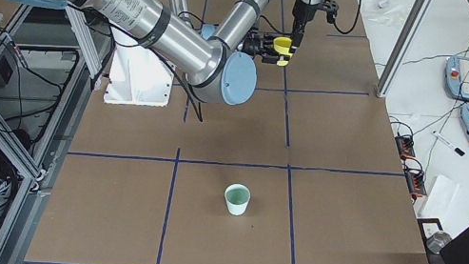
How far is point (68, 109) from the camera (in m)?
2.524
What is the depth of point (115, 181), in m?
1.201
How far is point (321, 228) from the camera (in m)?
1.102
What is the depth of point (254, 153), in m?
1.271
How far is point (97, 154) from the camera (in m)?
1.267
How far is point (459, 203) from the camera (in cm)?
127.2
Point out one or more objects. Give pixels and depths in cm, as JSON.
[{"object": "metal cup", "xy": [438, 239], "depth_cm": 109.6}, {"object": "orange black connector block", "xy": [414, 172], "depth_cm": 129.7}, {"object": "clear plastic bag", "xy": [380, 7], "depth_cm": 196.1}]
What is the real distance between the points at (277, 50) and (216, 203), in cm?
59.3
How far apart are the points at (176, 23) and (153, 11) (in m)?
0.054
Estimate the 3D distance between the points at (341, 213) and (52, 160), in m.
1.903
